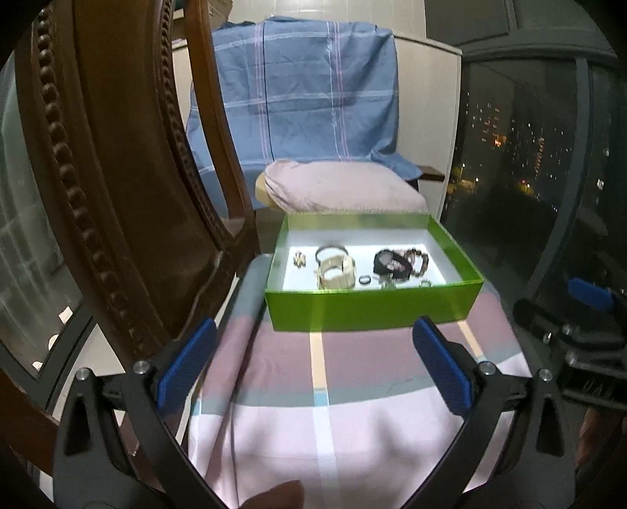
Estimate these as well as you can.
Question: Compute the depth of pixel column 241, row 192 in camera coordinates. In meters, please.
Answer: 0.348 meters

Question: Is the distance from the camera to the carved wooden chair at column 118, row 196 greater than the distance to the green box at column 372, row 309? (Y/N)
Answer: N

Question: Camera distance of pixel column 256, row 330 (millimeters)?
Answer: 296 millimeters

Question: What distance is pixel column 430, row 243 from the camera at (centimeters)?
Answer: 41.7 centimeters

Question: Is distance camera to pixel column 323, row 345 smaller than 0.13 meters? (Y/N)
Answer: N

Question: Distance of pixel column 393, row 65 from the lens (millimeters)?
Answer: 800 millimeters

